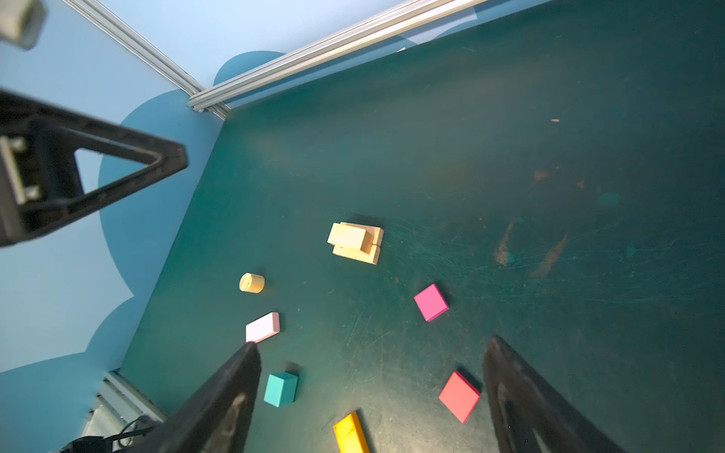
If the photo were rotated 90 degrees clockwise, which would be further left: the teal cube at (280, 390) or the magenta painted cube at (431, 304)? the teal cube
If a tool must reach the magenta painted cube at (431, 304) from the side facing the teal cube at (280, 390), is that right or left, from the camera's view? left
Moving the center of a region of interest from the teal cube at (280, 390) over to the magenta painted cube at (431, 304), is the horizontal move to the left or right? right
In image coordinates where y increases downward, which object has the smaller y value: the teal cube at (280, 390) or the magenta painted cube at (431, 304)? the magenta painted cube
